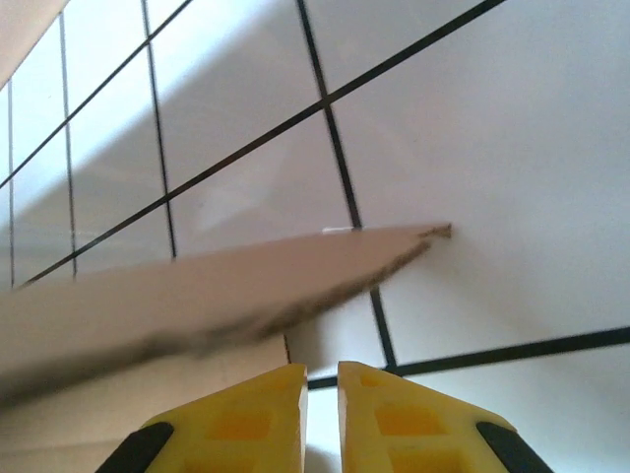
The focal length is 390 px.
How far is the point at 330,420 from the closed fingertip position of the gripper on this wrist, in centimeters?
4.9

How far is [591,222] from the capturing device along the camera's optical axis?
0.098 meters

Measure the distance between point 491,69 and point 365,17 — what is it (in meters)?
0.053

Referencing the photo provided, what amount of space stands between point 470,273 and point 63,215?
266mm

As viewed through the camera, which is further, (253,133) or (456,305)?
(253,133)

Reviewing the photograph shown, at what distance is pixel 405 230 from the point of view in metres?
0.125

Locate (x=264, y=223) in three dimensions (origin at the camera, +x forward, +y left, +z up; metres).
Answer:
(0.160, 0.021, 0.007)

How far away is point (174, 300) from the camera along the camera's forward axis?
0.605 feet

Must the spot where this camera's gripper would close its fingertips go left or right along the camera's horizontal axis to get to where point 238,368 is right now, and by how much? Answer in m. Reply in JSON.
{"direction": "left", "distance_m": 0.033}

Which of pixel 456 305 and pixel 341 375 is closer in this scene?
pixel 341 375

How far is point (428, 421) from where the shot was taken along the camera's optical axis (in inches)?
2.73

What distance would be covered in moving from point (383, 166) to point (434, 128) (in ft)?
0.066

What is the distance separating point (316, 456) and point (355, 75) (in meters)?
0.137

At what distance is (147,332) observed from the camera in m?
0.193

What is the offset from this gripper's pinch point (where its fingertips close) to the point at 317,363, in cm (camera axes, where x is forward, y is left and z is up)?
(4.6, 0.1, -0.9)

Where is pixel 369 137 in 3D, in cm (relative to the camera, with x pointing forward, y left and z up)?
(13.6, -1.9, 3.6)

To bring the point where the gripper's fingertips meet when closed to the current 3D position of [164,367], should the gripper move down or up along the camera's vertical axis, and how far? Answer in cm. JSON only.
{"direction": "down", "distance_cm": 2.5}

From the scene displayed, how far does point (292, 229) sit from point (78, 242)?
0.567 ft

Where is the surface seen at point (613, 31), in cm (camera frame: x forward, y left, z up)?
(9.9, -7.7, 5.4)

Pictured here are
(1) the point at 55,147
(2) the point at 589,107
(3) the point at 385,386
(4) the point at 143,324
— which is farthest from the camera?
(1) the point at 55,147

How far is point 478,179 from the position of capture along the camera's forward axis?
11.4cm

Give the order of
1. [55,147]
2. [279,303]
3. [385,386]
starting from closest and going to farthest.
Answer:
[385,386] → [279,303] → [55,147]

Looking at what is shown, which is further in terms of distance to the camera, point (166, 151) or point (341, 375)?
point (166, 151)

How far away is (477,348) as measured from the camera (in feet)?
0.359

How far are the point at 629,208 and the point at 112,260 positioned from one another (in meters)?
0.233

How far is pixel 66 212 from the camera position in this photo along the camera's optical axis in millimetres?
262

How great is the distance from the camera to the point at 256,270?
159 mm
